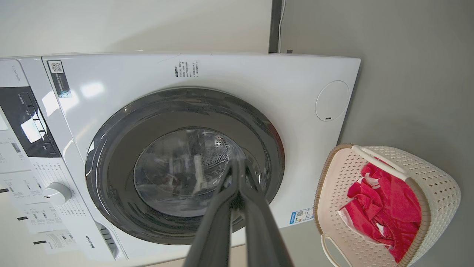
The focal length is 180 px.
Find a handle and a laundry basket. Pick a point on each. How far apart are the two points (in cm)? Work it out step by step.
Handle: pixel (390, 167), depth ≈ 29.5 cm
Laundry basket: pixel (433, 185), depth ≈ 27.5 cm
Difference in the image plane ≈ 6.3 cm
Depth difference = 29.5 - 27.5 = 2.0 cm
Straight-line distance = √(difference in the image plane² + depth difference²) = √(6.3² + 2.0²) = 6.6 cm
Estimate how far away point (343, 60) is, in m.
0.47
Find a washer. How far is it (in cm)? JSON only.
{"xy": [142, 117], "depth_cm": 37.2}
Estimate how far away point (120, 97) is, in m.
0.39
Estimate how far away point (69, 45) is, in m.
0.62
